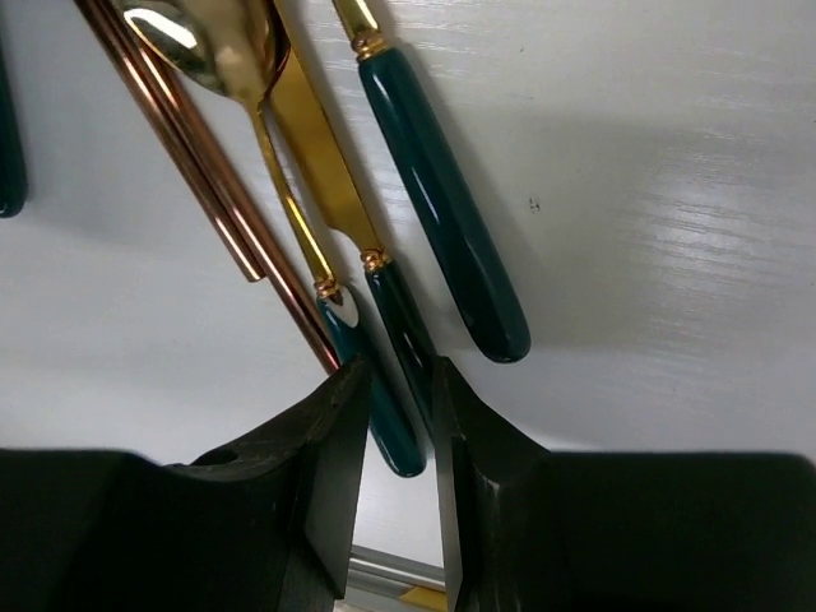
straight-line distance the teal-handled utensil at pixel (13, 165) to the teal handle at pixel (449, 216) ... 13.6 cm
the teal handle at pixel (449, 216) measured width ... 1.3 cm
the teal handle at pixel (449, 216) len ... 8.3 cm
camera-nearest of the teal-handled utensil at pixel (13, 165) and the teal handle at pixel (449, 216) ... the teal handle
